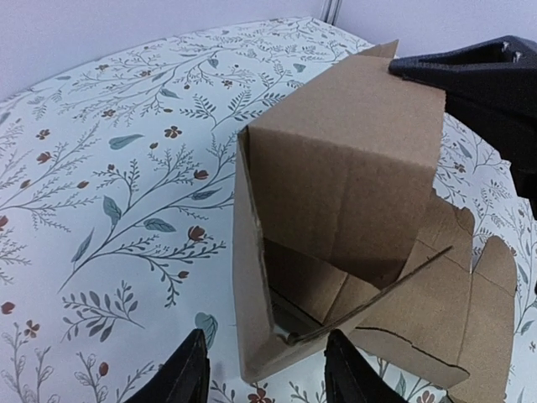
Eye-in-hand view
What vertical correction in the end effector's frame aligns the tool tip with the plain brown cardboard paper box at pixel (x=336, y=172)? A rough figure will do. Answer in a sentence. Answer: Go 0.06 m up.
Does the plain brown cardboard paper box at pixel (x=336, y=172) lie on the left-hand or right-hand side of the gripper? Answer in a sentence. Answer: I'd say right.
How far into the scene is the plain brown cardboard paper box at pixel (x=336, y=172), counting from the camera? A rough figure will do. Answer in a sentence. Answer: That's 0.08 m.
